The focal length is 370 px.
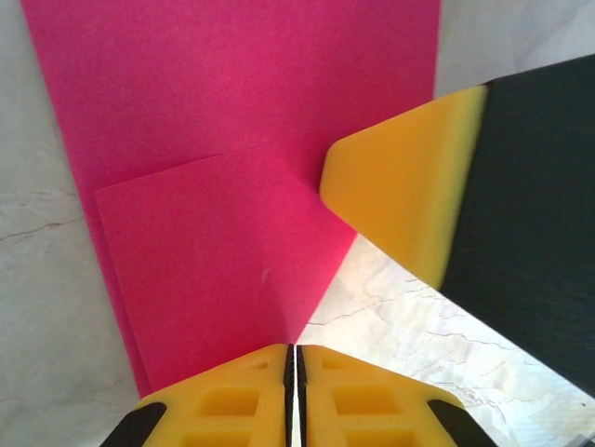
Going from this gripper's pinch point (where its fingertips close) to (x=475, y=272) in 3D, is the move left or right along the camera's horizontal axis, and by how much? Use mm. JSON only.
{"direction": "right", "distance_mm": 29}

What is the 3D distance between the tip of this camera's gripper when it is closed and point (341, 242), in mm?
35

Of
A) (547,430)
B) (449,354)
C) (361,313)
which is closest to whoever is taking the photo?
(361,313)

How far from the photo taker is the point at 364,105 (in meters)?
0.095

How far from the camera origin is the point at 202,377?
2.81 inches

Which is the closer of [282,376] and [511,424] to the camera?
[282,376]

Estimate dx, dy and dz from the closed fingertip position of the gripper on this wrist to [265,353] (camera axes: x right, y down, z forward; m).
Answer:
(-0.007, -0.006, -0.011)

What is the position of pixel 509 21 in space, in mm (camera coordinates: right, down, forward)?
(71, -66, 117)

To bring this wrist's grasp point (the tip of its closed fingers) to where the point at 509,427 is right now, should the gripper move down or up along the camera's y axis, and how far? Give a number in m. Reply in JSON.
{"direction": "down", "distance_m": 0.097}

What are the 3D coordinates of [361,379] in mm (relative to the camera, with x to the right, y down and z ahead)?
(13, 30, 70)

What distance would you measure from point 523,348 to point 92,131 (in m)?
0.081

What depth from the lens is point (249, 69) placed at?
76mm

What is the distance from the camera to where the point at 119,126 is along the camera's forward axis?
66 mm

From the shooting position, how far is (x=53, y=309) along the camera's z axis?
69 millimetres

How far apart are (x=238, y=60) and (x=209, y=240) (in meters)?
0.039

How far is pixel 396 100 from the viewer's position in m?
0.100

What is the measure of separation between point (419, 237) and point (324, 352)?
0.036 meters

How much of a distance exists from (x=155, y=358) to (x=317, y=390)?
0.040 metres

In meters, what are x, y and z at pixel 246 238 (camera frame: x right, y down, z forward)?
(-0.011, 0.003, 0.087)

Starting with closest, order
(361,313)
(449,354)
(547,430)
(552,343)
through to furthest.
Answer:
(552,343), (361,313), (449,354), (547,430)

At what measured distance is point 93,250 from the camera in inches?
2.76

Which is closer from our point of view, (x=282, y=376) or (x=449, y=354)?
(x=282, y=376)

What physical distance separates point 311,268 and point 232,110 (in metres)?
0.047

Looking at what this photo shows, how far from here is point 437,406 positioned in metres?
0.061

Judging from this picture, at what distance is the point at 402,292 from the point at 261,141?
0.077 meters

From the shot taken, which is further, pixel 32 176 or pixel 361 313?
pixel 361 313

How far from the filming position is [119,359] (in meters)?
0.079
